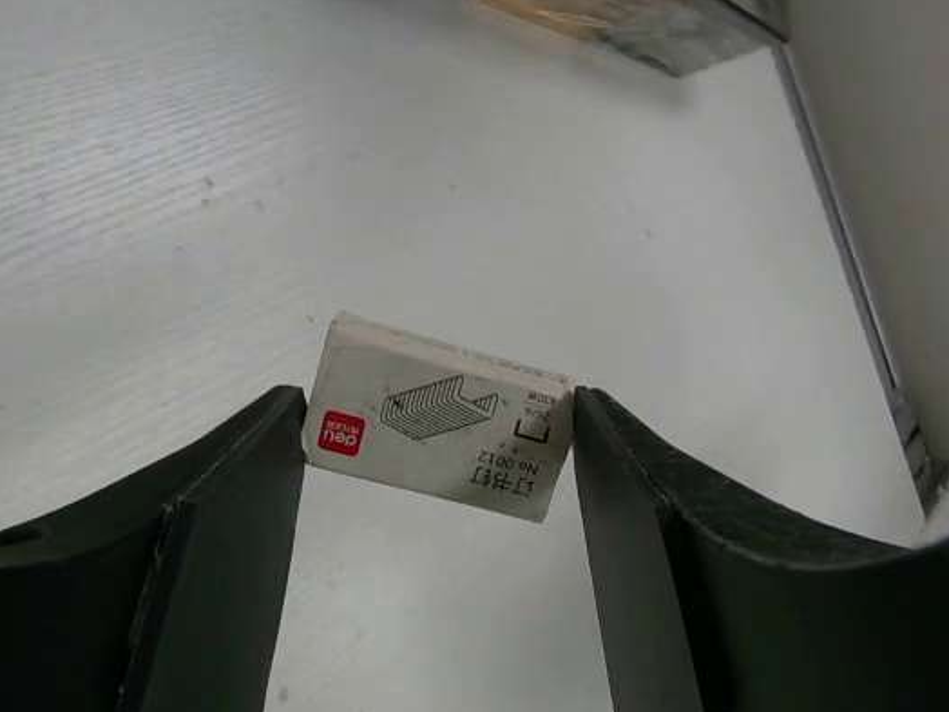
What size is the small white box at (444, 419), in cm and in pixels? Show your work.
True size: about 5.2 cm
Opposite edges: (316, 385), (566, 453)
Apparent size = sqrt((566 - 316)^2 + (453 - 385)^2) = 259 px
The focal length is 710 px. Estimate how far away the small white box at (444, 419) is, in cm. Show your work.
Distance = focal length * true size / apparent size = 710 * 5.2 / 259 = 14.3 cm
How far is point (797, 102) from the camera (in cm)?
50.8
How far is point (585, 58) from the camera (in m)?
0.355
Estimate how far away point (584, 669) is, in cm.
32.0
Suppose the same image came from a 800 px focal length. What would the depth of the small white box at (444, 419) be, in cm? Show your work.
Distance = focal length * true size / apparent size = 800 * 5.2 / 259 = 16.1 cm
